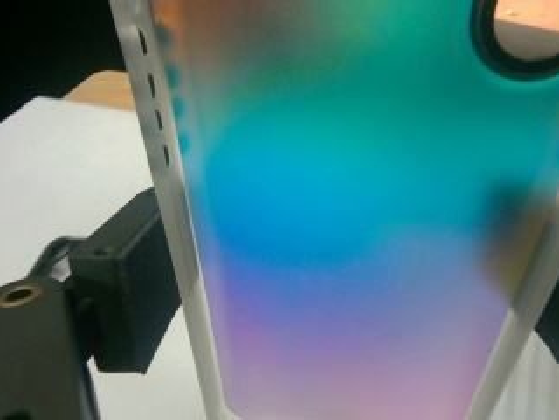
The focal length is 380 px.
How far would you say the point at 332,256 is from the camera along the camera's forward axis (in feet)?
0.24

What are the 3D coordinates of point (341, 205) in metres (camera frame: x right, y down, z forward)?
(0.011, -0.001, 0.067)

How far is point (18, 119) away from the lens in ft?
1.78

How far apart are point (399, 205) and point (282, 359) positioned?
0.05 meters

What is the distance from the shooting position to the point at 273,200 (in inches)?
2.73

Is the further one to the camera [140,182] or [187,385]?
[140,182]

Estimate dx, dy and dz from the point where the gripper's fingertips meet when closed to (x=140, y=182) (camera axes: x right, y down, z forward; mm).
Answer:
(-157, -34, 284)

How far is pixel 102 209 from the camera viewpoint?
38.3 cm

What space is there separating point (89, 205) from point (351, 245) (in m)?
0.38

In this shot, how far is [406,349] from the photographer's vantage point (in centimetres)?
8.3

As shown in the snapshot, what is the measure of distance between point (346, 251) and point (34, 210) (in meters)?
0.42

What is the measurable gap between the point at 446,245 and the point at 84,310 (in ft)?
0.22

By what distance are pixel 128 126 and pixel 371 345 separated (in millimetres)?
450

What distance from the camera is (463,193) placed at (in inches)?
2.41

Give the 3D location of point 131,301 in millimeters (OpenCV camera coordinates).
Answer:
(-28, 18, 76)

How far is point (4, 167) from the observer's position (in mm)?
472

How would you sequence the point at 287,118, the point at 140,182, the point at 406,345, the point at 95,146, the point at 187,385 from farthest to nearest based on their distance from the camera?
the point at 95,146 → the point at 140,182 → the point at 187,385 → the point at 406,345 → the point at 287,118

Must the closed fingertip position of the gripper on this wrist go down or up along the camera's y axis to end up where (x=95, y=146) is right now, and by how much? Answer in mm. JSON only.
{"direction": "up", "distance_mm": 80}

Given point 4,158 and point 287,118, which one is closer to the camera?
point 287,118

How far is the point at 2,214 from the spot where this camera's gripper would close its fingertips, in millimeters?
428

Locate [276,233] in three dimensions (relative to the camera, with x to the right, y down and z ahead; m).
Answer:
(0.000, 0.004, 0.073)

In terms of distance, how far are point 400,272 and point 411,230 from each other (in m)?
0.01

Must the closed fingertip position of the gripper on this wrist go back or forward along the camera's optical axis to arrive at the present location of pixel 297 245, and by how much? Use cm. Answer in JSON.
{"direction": "back", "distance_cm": 3.8}

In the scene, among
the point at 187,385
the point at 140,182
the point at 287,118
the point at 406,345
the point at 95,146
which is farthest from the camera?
the point at 95,146

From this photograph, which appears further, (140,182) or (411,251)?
(140,182)

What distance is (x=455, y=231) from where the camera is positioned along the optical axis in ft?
0.21

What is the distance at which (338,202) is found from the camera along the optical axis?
0.07m
